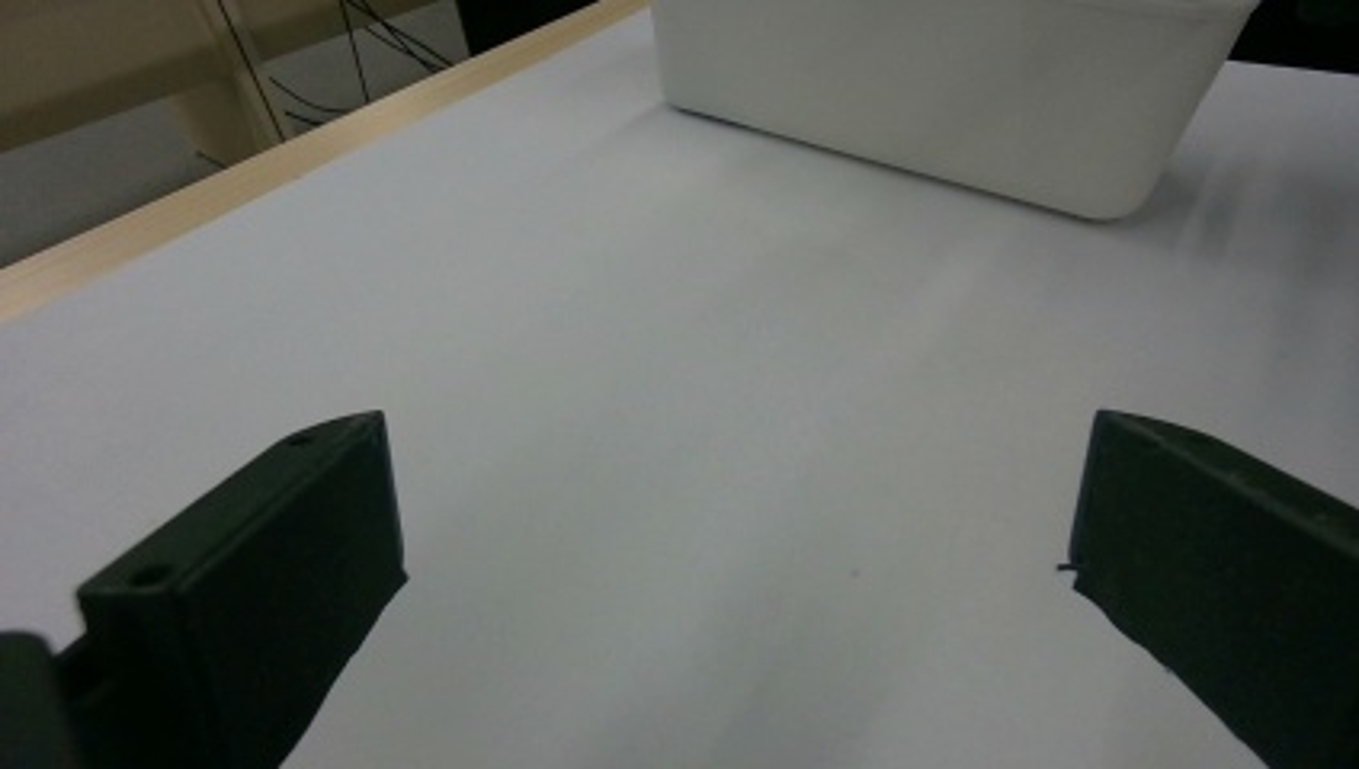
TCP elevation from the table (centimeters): 9.9
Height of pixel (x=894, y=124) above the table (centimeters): 2.9
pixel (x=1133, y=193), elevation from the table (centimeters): 2.2
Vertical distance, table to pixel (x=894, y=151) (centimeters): 1.5
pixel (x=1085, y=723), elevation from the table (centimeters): 0.0
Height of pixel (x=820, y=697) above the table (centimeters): 0.0
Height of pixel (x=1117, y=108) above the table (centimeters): 5.9
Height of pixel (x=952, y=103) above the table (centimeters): 4.6
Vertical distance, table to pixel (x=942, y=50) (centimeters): 6.8
